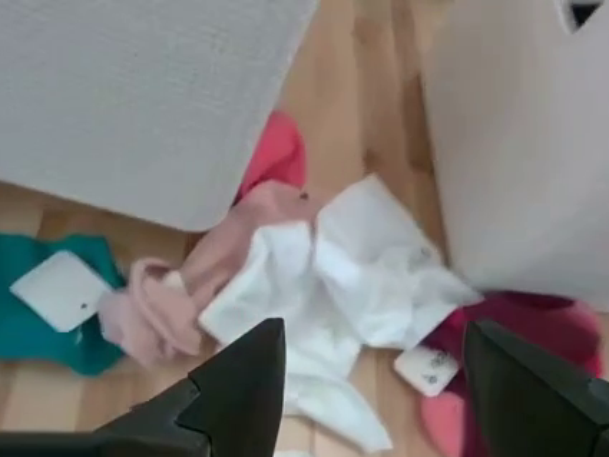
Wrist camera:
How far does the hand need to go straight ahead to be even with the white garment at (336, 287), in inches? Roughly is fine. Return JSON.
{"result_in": 7}

